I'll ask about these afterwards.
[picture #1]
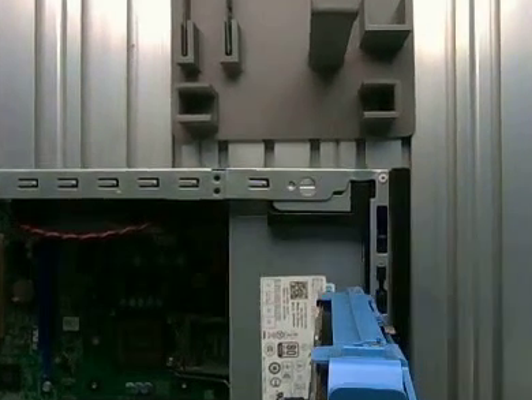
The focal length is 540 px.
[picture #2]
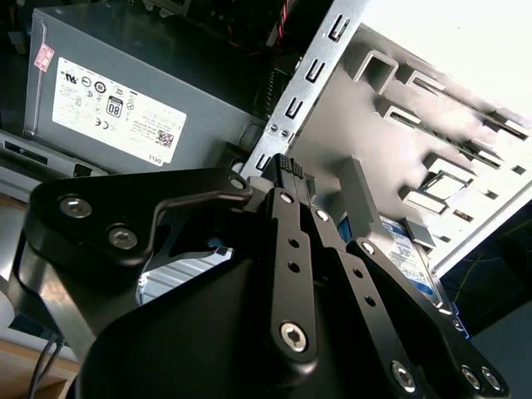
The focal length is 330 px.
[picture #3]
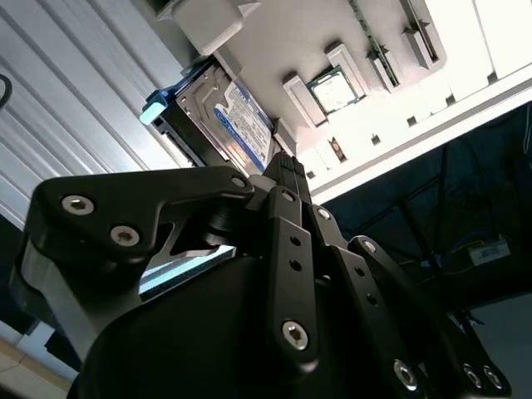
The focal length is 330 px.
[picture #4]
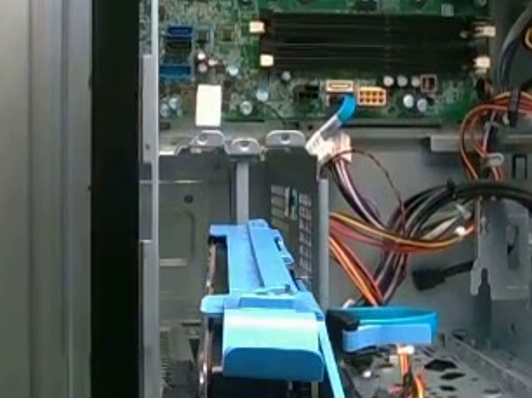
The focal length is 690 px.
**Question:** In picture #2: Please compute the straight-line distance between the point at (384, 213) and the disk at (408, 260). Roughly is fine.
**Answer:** 0.08 metres

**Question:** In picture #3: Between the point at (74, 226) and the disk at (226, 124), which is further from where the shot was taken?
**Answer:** The disk at (226, 124)

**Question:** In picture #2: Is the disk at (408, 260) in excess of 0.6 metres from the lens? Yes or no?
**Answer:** No

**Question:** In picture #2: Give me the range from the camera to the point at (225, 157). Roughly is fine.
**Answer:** 0.20 metres

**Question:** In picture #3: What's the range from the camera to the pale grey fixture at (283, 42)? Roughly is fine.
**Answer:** 0.30 metres

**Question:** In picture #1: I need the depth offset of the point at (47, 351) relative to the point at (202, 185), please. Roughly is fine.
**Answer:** 0.16 metres

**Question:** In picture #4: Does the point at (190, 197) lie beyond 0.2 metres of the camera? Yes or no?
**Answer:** Yes

